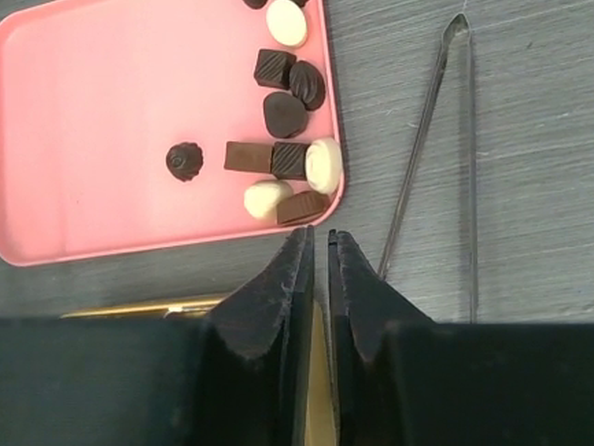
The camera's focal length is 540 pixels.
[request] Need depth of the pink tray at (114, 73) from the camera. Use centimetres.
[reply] Close to 44.1 cm.
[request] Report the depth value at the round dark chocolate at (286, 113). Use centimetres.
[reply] I'd estimate 37.7 cm.
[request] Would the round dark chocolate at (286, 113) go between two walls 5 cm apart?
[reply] Yes
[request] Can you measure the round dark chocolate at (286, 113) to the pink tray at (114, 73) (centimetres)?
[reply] Straight line: 16.5 cm.
